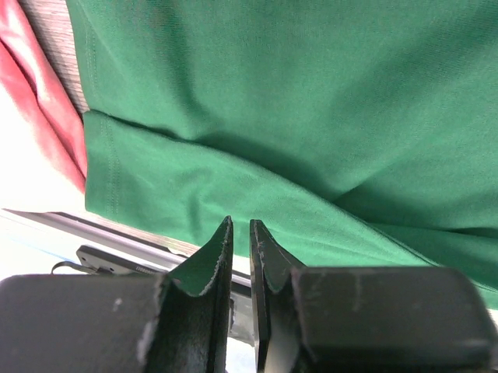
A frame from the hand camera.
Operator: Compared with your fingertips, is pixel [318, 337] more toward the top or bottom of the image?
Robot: bottom
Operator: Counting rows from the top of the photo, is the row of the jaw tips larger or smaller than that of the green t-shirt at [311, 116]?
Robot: larger
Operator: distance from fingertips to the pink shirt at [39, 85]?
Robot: 0.166 m
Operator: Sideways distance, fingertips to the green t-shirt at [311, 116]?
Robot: right by 0.037 m
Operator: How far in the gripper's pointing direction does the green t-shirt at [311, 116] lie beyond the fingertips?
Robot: 0.052 m
